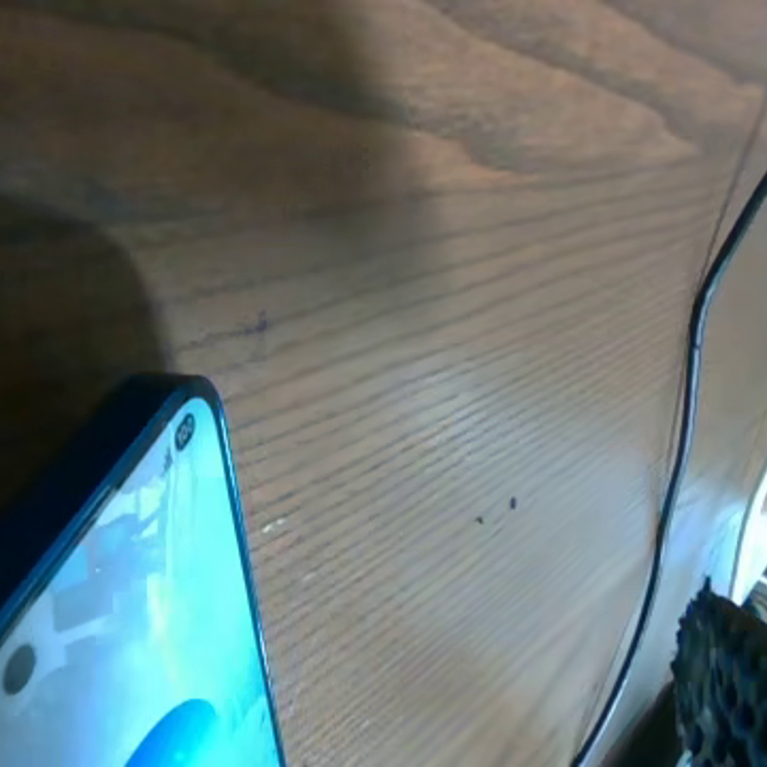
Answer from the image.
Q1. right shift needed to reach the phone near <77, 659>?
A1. No.

